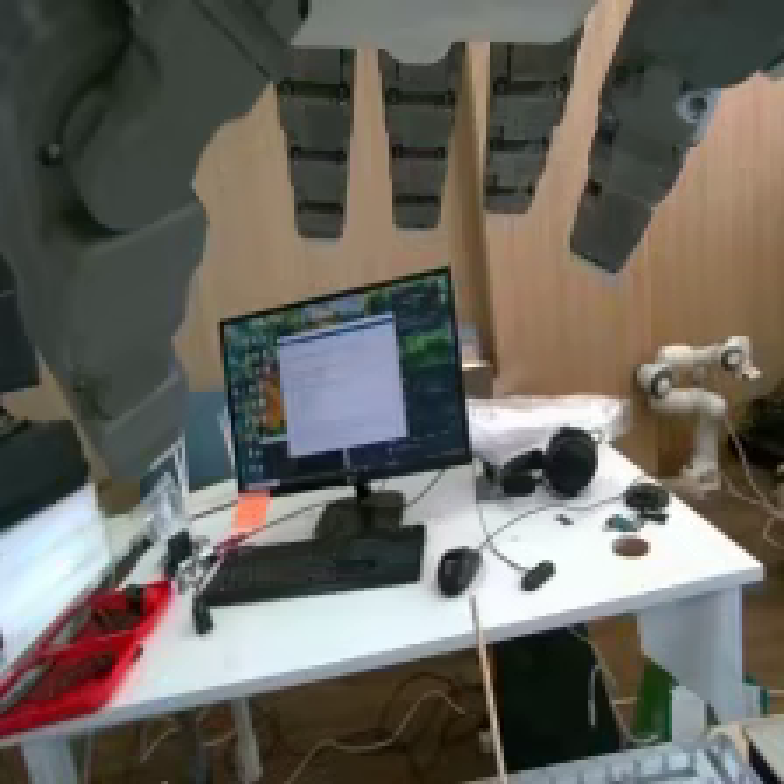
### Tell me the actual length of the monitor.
0.533 m

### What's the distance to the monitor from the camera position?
1.074 m

